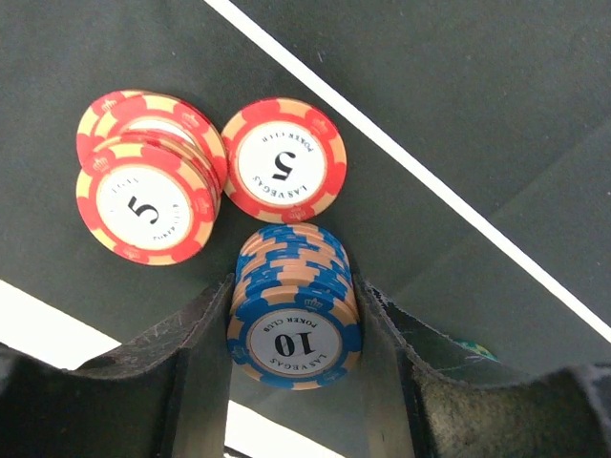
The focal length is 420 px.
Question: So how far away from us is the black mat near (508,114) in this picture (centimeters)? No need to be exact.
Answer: 12 cm.

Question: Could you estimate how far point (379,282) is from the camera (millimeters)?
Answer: 152 mm.

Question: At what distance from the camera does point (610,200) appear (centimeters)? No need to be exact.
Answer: 13 cm.

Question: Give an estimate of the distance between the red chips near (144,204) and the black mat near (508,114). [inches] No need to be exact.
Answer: 4 in.

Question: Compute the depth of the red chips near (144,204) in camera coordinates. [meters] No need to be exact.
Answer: 0.12 m.

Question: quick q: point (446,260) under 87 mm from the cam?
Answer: No.

